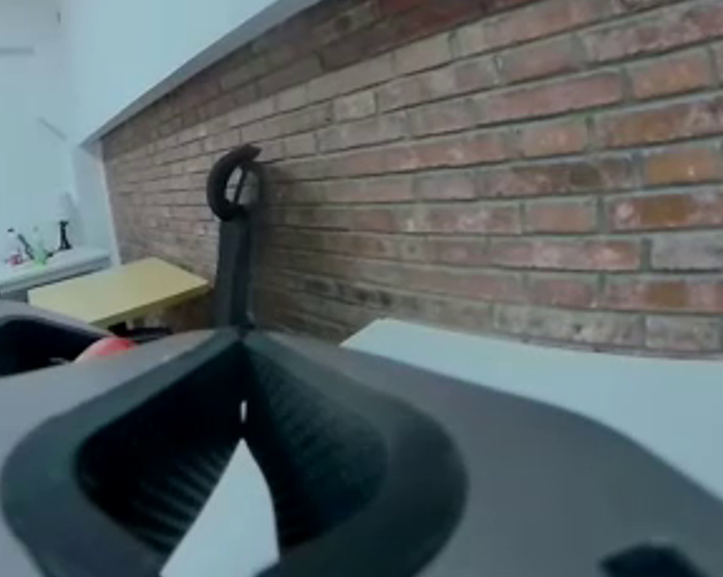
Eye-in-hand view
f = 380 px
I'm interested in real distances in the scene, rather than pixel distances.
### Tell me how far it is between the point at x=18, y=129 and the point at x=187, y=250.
1.363 m.

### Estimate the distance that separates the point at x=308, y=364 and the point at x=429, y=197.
0.623 m.

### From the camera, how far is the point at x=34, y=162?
1.533 m.

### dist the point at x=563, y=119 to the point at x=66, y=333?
0.626 m.

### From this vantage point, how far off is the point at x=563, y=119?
0.502 m.

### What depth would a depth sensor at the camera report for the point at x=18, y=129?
1.413 m.

